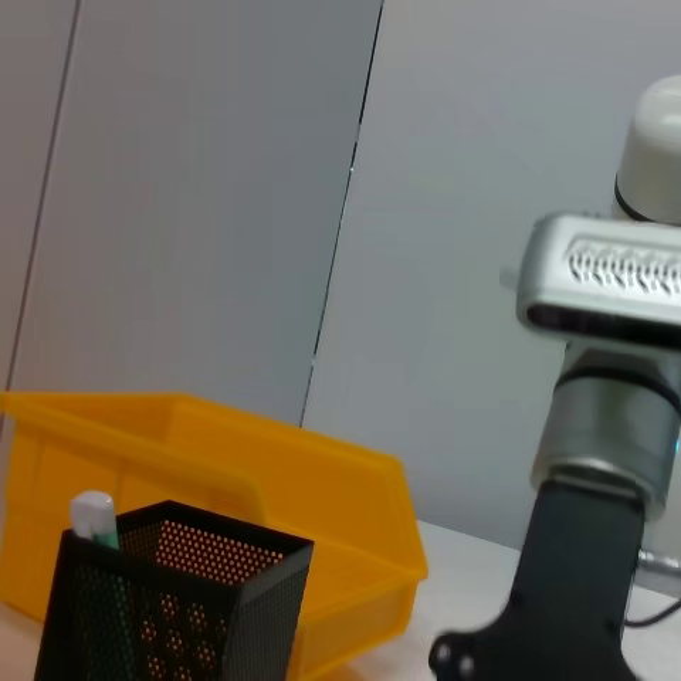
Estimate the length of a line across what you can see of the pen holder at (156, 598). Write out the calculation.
Real size ≈ 9.6 cm
Edges: (50, 590), (304, 590)
Apparent size = 304 - 50 = 254 px
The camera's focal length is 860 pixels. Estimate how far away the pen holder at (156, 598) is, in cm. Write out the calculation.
Depth = focal length × real size / apparent size = 860 × 9.6 / 254 = 32.5 cm
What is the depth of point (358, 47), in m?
0.90
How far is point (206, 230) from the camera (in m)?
0.73
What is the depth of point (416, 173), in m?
0.94
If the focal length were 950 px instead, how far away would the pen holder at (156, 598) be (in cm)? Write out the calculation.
Depth = focal length × real size / apparent size = 950 × 9.6 / 254 = 35.9 cm
